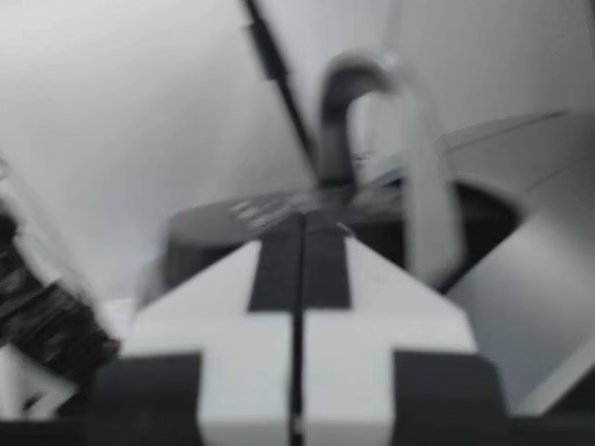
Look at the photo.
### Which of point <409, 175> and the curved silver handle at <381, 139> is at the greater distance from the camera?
The curved silver handle at <381, 139>.

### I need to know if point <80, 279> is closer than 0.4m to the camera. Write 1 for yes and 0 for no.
0

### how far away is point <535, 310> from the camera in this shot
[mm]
About 221mm.

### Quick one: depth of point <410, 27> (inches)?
About 19.8in.

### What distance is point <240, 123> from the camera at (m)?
About 0.853m.

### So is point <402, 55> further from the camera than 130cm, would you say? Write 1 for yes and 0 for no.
0

